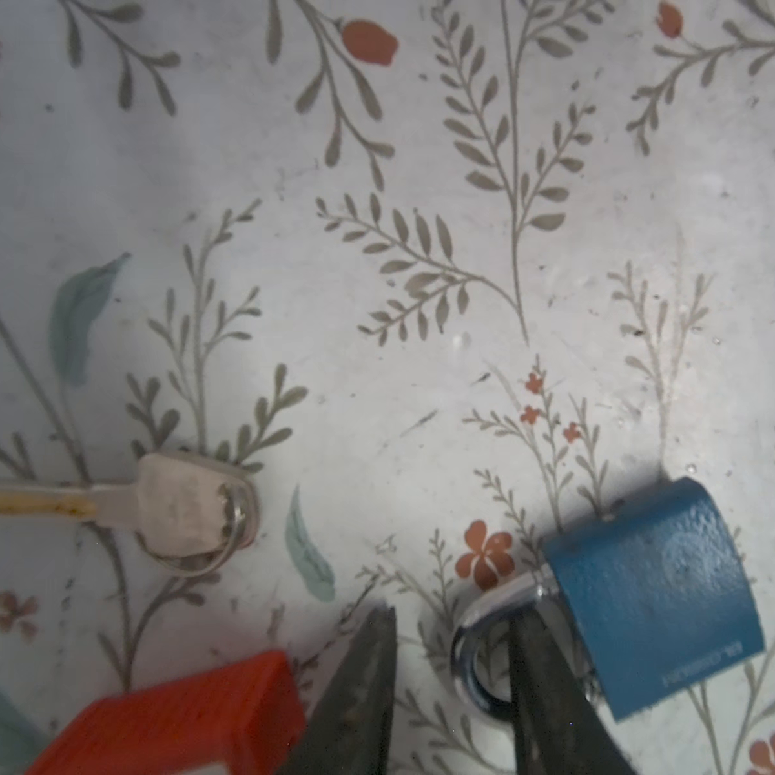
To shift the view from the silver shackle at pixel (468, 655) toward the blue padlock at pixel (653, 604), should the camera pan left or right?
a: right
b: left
a
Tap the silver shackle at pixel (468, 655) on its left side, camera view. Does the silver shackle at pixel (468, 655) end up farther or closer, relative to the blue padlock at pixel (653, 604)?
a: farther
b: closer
b
